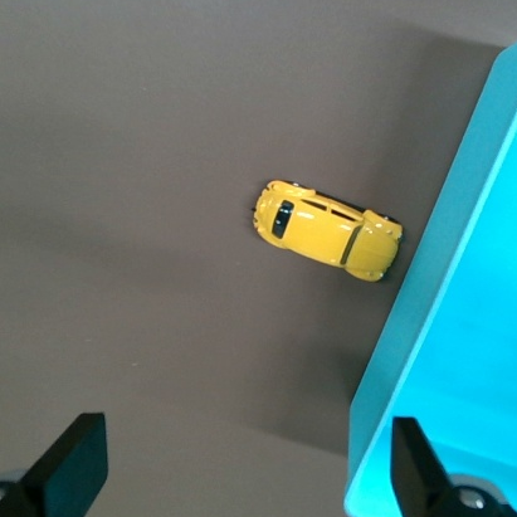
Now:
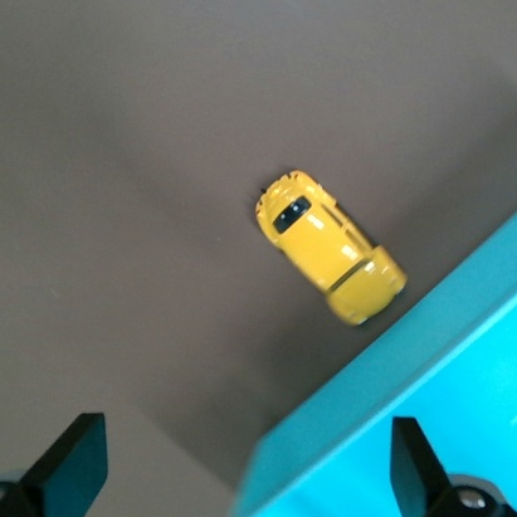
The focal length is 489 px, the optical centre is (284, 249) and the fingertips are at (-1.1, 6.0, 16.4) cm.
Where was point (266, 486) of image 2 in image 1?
[361, 444]
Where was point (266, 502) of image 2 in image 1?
[362, 457]
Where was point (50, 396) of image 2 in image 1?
[161, 440]
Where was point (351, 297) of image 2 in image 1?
[361, 262]
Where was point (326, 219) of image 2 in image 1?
[311, 209]
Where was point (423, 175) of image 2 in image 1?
[377, 137]
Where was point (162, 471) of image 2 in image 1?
[279, 465]
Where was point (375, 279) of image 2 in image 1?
[375, 237]
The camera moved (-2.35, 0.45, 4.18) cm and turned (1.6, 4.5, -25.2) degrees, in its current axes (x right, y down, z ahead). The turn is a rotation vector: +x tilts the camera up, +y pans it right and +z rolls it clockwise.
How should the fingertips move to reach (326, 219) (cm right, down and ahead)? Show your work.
Same point in image 1: (311, 209)
Lens distortion: small
Without the rotation = (311, 209) rotated by (-1.6, -4.5, 25.2) degrees = (285, 229)
Disparity in x = 285 - 326 = -41 px
Pixels from centre = 285 - 284 = 1 px
Depth = (focal length · move right - pixels from centre · move ahead) / disparity = (489 · (-2.35) - 1 · 4.18) / (-41) = (-1149.15 - 4.18) / (-41) = -1153.33 / (-41) = 28.1 cm
Right of the camera = (x - centre x) · depth / focal length = (326 - 284) · 28.1 / 489 = 2.4 cm
Down from the camera = (y - centre y) · depth / focal length = (219 - 249) · 28.1 / 489 = -1.7 cm
From the fingertips = (right, down, depth) - fingertips = (2.4, -1.7, 28.1) - (-1.1, 6.0, 16.4) = (3.5, -7.7, 11.7) cm
Between the fingers? no
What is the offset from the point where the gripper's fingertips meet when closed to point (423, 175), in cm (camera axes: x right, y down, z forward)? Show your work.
Same point in image 1: (377, 137)
Lens distortion: small
Without the rotation = (377, 137) rotated by (-1.6, -4.5, 25.2) degrees = (374, 193)
Disparity in x = 374 - 423 = -49 px
Pixels from centre = 374 - 284 = 90 px
Depth = (focal length · move right - pixels from centre · move ahead) / disparity = (489 · (-2.35) - 90 · 4.18) / (-49) = (-1149.15 - 376.2) / (-49) = -1525.35 / (-49) = 31.1 cm
Right of the camera = (x - centre x) · depth / focal length = (423 - 284) · 31.1 / 489 = 8.8 cm
Down from the camera = (y - centre y) · depth / focal length = (175 - 249) · 31.1 / 489 = -4.7 cm
From the fingertips = (right, down, depth) - fingertips = (8.8, -4.7, 31.1) - (-1.1, 6.0, 16.4) = (9.9, -10.7, 14.7) cm
Between the fingers? no
